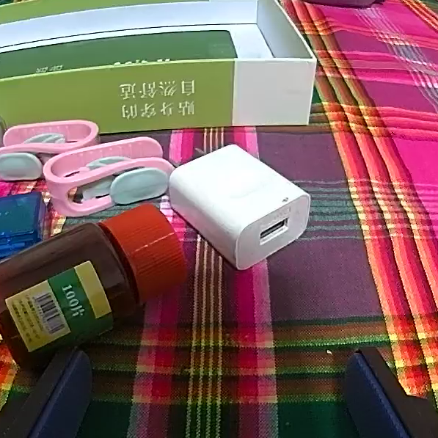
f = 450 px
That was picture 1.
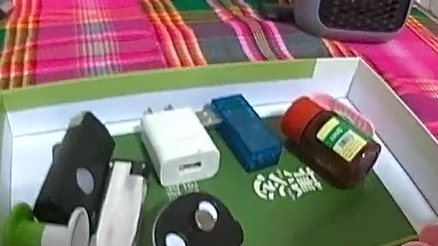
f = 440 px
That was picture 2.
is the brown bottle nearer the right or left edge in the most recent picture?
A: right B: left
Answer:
A
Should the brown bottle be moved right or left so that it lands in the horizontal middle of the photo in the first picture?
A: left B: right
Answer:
B
